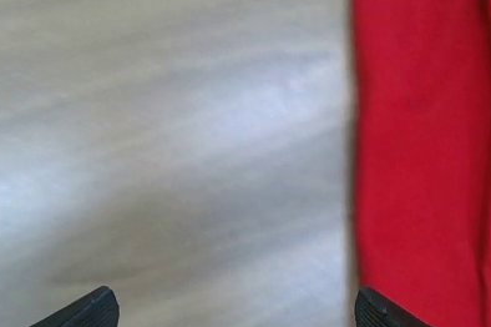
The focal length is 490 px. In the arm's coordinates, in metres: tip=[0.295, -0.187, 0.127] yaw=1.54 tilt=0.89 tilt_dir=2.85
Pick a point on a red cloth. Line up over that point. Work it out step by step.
Red cloth: pixel (490, 210)
Going straight down, the gripper lands at: (177, 267)
Offset right in the image ~ 0.193 m
Offset up in the image ~ 0.030 m
Image right, in the arm's axes = (cos(yaw), sin(yaw)) = (cos(1.54), sin(1.54)) = (0.031, 1.000)
Image up, in the arm's axes = (-sin(yaw), cos(yaw)) = (-1.000, 0.031)
Move = offset right * image right + offset up * image up = 0.193 * (0.031, 1.000) + 0.030 * (-1.000, 0.031) = (-0.024, 0.194) m
Target = tip + move = (0.295, -0.187) + (-0.024, 0.194) = (0.271, 0.007) m
Distance to move = sqrt((-0.024)**2 + 0.194**2) = 0.195 m
Already lined up (within 0.02 m)? 0.195 >= 0.02, so no
